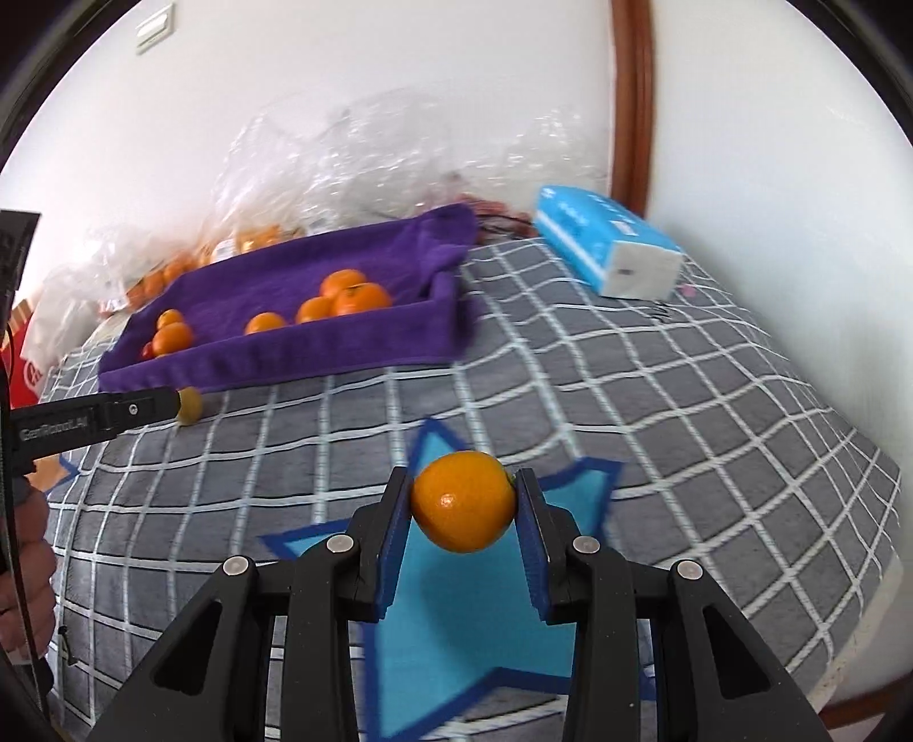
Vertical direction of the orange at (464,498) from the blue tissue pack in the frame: down
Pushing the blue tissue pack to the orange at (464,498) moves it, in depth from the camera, closer
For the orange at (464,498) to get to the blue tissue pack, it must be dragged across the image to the right.
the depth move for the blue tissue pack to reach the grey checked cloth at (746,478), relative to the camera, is closer
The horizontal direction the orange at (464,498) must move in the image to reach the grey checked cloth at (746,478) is right.
